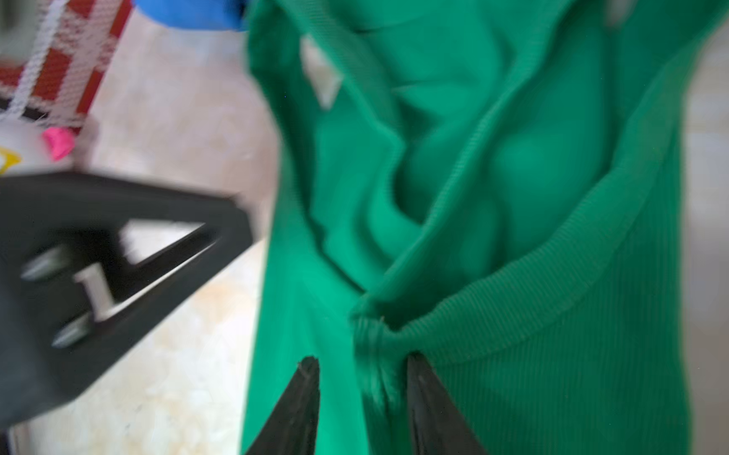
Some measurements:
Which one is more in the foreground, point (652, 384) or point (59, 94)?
Point (652, 384)

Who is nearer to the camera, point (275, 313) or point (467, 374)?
Point (467, 374)

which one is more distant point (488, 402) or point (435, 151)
Point (435, 151)

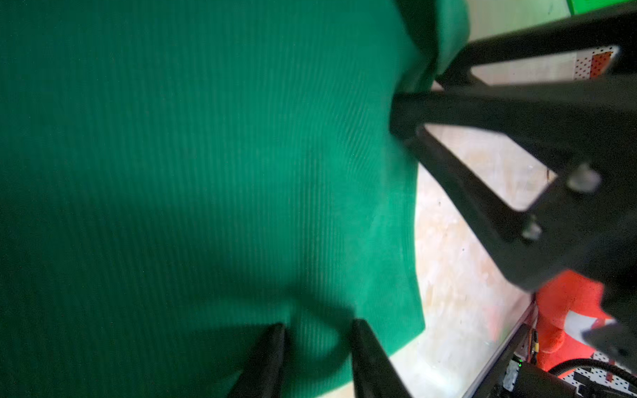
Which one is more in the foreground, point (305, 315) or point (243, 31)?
Point (243, 31)

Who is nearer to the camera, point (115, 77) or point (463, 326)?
Point (115, 77)

